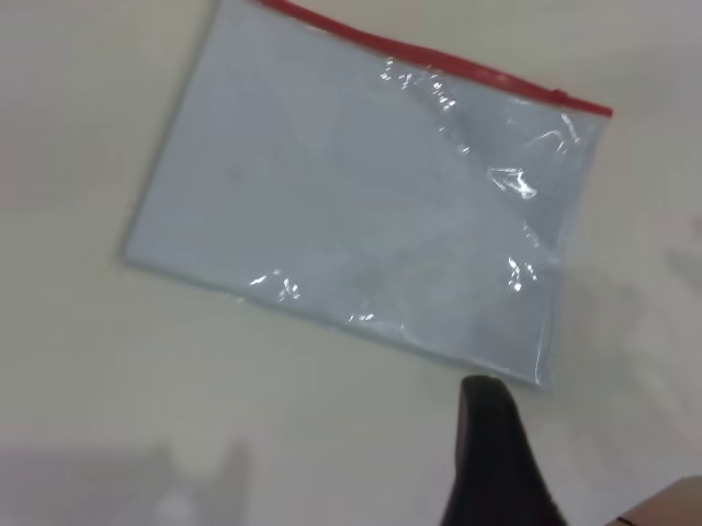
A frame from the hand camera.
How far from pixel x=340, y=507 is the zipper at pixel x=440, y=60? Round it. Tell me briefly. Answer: About 0.35m.
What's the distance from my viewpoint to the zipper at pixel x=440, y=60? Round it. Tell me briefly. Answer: About 0.54m from the camera.
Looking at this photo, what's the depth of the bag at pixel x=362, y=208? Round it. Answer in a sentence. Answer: It's roughly 0.49m from the lens.
